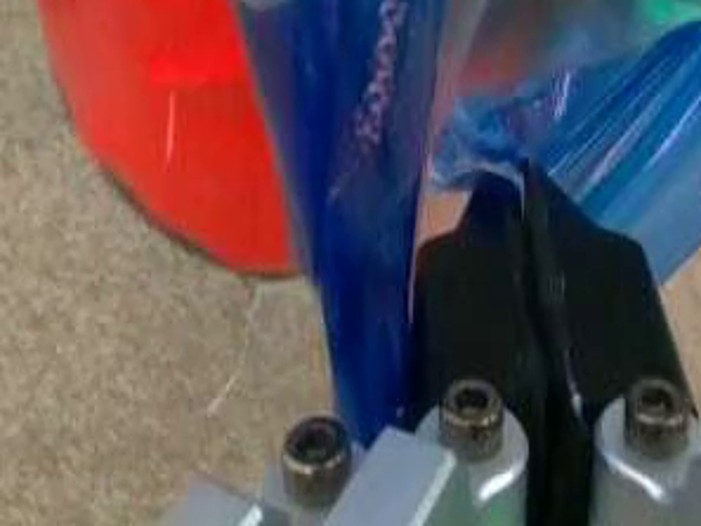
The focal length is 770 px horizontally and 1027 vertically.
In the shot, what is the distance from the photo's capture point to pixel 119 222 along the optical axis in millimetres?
383

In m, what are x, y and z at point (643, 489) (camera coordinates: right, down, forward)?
(0.034, 0.019, 0.085)

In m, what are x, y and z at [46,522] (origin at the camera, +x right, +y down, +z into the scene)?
(-0.127, 0.082, 0.347)

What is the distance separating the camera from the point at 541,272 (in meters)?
0.114

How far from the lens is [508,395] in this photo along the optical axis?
0.098m

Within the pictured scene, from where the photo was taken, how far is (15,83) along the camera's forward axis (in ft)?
1.304

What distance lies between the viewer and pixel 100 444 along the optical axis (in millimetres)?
356

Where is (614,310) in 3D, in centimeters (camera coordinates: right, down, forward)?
(3.8, 0.5, 10.7)

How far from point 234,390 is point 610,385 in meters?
0.286

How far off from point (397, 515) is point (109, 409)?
1.007 ft

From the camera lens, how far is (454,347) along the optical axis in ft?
0.346

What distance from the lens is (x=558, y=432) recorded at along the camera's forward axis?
9.8cm

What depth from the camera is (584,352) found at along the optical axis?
10.1 cm

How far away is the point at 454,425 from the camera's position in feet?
0.296
